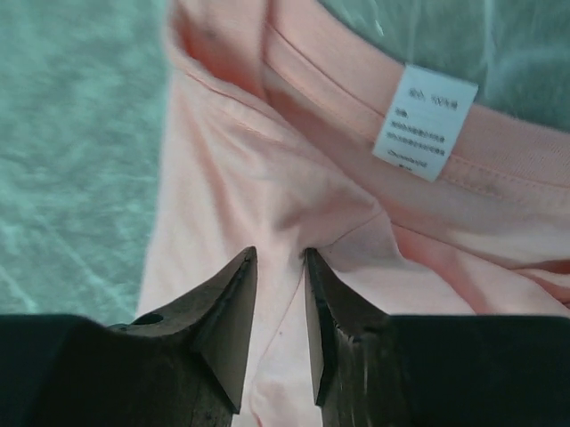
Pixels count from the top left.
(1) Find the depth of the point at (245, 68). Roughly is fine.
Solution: 0.13 m.
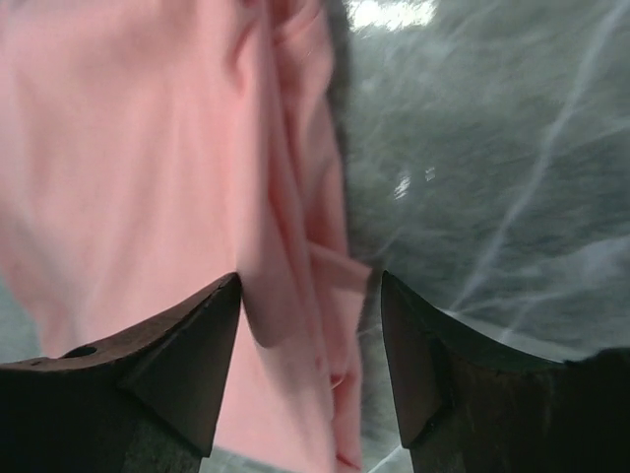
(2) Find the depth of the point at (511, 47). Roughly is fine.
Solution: 0.10 m.
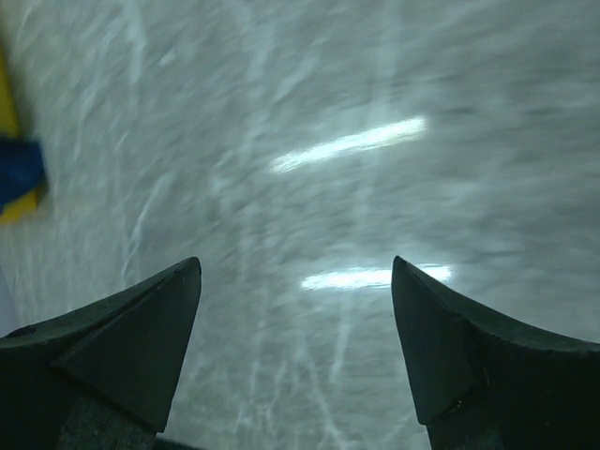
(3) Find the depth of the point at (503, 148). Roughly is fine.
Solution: 0.22 m.
